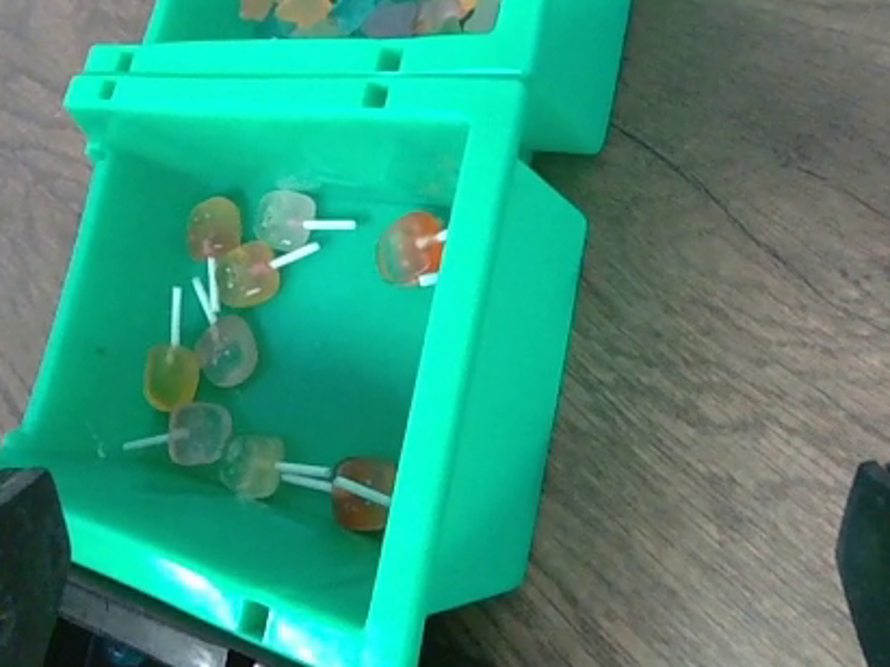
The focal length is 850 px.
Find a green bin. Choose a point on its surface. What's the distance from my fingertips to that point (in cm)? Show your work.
Where the fingertips would meet: at (451, 517), depth ~ 9.5 cm
Green bin: at (438, 380), depth ~ 16.2 cm
Ahead = object depth - fingertip depth = 16.2 - 9.5 = 6.7 cm
Right of the fingertips ~ -0.1 cm
Down from the fingertips ~ -0.2 cm
Straight-line distance = sqrt(ahead**2 + right**2 + down**2) = sqrt(6.7**2 + (-0.1)**2 + (-0.2)**2) = 6.7 cm
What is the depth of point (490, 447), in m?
0.196
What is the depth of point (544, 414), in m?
0.223
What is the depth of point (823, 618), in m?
0.189
